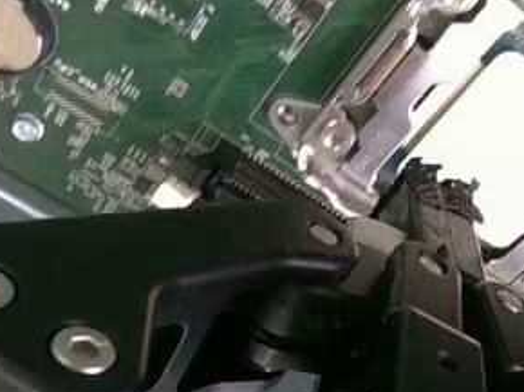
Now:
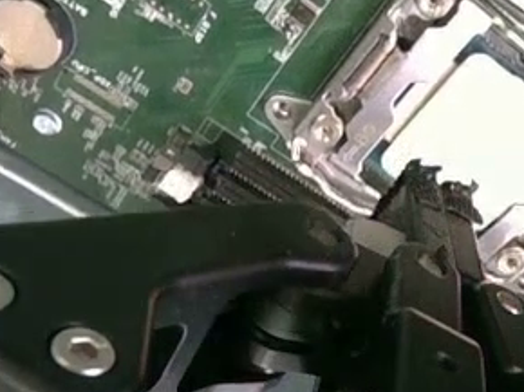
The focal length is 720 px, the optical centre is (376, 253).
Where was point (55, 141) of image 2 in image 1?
[36, 149]
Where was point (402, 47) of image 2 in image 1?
[422, 46]
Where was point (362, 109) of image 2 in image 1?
[376, 114]
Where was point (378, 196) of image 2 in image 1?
hidden
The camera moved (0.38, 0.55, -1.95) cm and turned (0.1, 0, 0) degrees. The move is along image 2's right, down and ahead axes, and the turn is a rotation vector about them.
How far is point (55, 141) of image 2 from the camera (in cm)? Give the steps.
Same point in image 1: (36, 149)
Lens distortion: small
Corrected for the turn = (36, 149) rotated by (-0.1, 0, 0) degrees = (36, 150)
Disparity in x = 36 − 55 = -19 px
Pixels from centre = 36 − 376 = -340 px
Depth = (focal length × move right − pixels from centre × move ahead) / disparity = (720 × 0.38 − (-340) × (-1.95)) / (-19) = (273.6 − 663) / (-19) = -389.4 / (-19) = 20.5 cm
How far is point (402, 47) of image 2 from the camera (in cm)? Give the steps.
Same point in image 1: (422, 46)
Lens distortion: small
Corrected for the turn = (422, 46) rotated by (-0.1, 0, 0) degrees = (422, 47)
Disparity in x = 422 − 402 = 20 px
Pixels from centre = 422 − 376 = 46 px
Depth = (focal length × move right − pixels from centre × move ahead) / disparity = (720 × 0.38 − 46 × (-1.95)) / 20 = (273.6 − (-89.7)) / 20 = 363.3 / 20 = 18.2 cm
